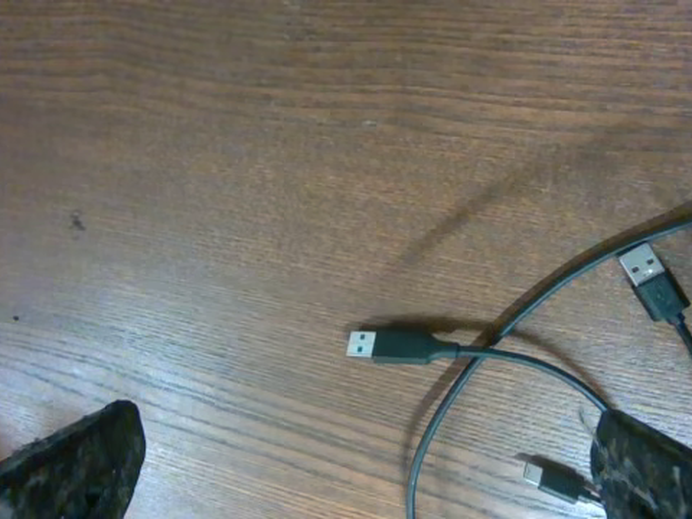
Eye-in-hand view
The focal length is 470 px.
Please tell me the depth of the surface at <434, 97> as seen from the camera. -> 19.6 centimetres, roughly.
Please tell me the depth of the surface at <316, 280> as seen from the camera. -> 22.3 centimetres, roughly.
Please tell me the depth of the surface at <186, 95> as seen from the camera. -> 23.4 centimetres, roughly.
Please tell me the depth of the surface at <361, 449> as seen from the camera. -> 22.7 centimetres, roughly.
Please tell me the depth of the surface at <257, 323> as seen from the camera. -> 23.6 centimetres, roughly.
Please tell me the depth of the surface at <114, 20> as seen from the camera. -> 24.3 centimetres, roughly.
